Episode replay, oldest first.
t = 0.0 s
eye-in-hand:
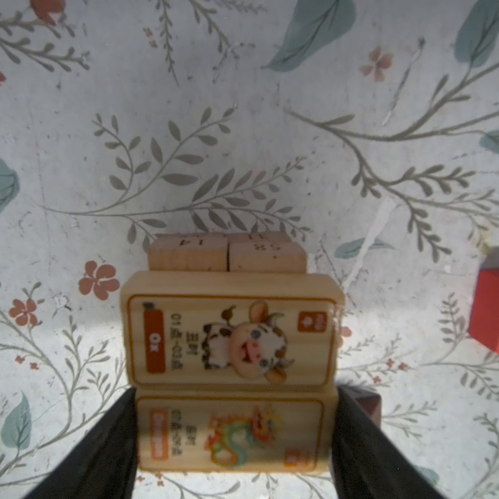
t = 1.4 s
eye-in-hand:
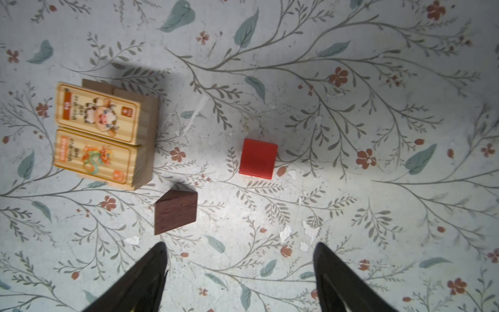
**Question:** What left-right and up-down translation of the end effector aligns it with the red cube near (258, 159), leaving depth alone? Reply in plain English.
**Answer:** The offset is 1.7 centimetres to the right and 1.4 centimetres up.

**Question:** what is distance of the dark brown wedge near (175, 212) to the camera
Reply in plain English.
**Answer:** 16.1 centimetres, roughly.

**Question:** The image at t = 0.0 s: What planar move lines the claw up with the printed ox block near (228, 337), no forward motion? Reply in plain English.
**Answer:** Shift it 0.2 centimetres to the left and 3.2 centimetres up.

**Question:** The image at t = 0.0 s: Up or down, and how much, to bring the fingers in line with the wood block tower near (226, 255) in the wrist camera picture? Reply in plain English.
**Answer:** Jog 4.6 centimetres up.

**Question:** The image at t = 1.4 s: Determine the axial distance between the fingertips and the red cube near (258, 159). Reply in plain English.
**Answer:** 7.3 centimetres forward.

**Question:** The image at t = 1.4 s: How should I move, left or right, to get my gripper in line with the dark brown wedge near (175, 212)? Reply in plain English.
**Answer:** Left, I think.

